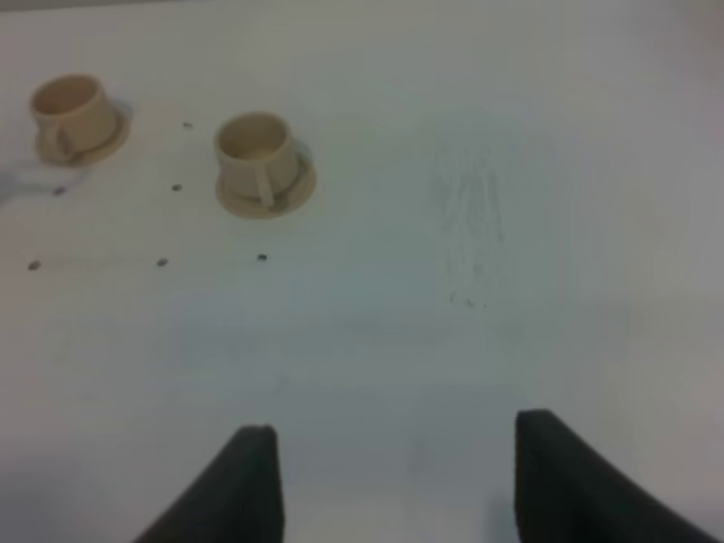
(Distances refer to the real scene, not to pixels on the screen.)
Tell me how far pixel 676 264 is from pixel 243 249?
258 millimetres

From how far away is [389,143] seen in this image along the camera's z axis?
484 millimetres

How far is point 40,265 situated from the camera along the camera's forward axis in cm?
43.3

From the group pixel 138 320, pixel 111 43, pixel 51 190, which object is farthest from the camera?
pixel 111 43

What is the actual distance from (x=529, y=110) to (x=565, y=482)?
1.444 ft

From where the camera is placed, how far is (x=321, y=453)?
0.344 m

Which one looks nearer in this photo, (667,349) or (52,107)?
(667,349)

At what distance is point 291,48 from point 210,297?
249 mm

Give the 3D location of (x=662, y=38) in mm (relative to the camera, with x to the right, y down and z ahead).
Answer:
(232, -181, 541)

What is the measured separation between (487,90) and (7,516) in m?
0.405

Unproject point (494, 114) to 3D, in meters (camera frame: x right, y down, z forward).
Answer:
(0.095, -0.113, 0.497)

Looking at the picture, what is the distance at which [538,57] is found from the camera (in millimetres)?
535

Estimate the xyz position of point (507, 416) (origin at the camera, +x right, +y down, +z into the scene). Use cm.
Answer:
(7.4, 7.3, 35.1)

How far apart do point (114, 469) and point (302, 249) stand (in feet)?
0.537

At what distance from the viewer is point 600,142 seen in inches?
18.60

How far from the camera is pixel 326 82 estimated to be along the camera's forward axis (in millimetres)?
531

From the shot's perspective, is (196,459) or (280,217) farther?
(280,217)

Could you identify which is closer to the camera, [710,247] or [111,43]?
[710,247]

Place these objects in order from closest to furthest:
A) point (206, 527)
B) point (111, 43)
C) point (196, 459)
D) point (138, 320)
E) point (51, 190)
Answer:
point (206, 527)
point (196, 459)
point (138, 320)
point (51, 190)
point (111, 43)

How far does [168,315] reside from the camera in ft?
1.324

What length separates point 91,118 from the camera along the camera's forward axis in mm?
485

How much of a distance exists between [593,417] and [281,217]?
223 millimetres

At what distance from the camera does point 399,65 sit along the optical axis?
53.9 cm
